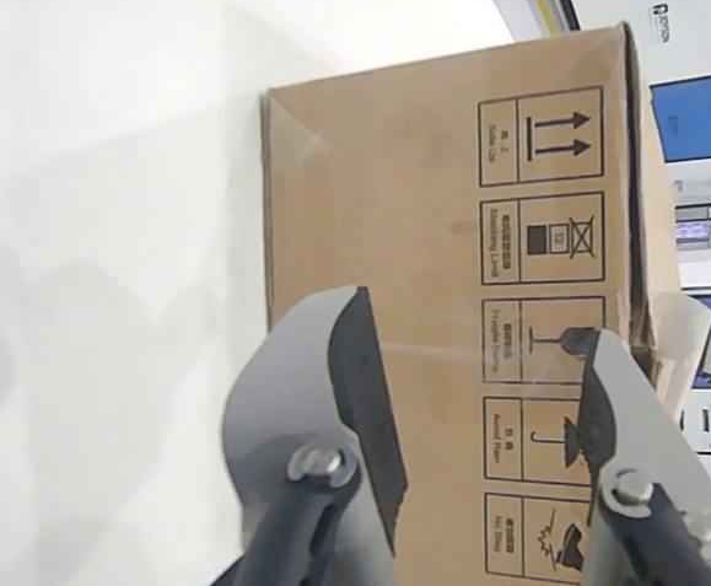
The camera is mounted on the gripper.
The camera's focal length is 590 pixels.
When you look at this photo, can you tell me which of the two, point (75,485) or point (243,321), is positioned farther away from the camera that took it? Point (243,321)
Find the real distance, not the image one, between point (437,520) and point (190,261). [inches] 5.6 inches
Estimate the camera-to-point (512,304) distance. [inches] 8.4 inches
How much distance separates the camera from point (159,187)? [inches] 9.3 inches
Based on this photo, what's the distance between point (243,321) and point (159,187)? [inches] 2.5 inches
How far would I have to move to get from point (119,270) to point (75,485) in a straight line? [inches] 2.9 inches
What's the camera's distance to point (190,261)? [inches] 9.8 inches
